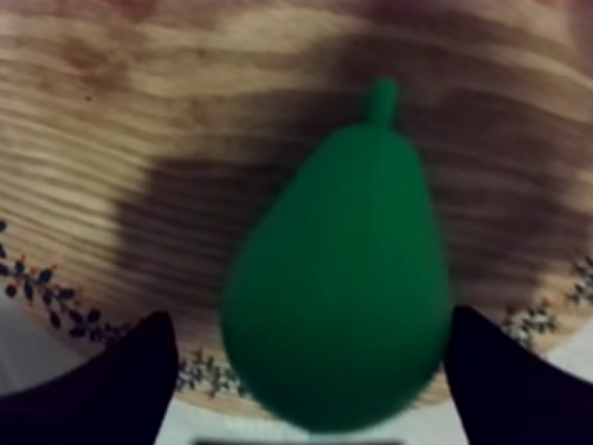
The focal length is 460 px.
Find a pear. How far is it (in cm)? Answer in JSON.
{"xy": [339, 296], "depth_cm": 9.7}
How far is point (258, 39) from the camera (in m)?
0.121
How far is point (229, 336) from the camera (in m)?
0.109
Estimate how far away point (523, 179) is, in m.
0.135
